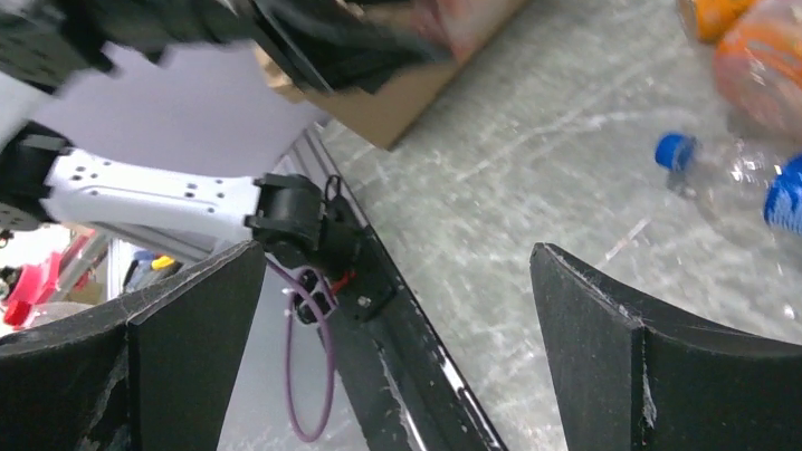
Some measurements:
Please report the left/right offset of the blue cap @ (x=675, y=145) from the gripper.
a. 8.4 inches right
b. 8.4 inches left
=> a.
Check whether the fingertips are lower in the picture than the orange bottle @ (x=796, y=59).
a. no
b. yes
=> b.
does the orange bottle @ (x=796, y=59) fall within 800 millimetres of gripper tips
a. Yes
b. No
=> a.
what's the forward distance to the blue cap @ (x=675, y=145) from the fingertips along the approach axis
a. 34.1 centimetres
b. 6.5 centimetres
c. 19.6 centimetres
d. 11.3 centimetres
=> c.
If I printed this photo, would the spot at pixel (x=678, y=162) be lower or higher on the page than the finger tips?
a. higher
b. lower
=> a.
